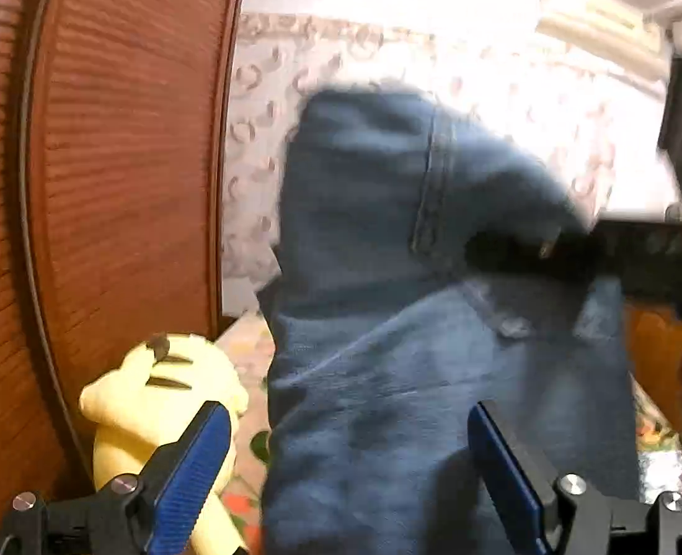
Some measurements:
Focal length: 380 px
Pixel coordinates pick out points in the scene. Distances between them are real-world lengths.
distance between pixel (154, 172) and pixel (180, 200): 0.15 m
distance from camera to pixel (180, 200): 0.95 m
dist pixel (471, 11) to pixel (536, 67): 0.49 m
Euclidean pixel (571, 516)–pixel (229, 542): 0.48 m
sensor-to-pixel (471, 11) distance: 1.71 m
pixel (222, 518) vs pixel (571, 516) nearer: pixel (571, 516)
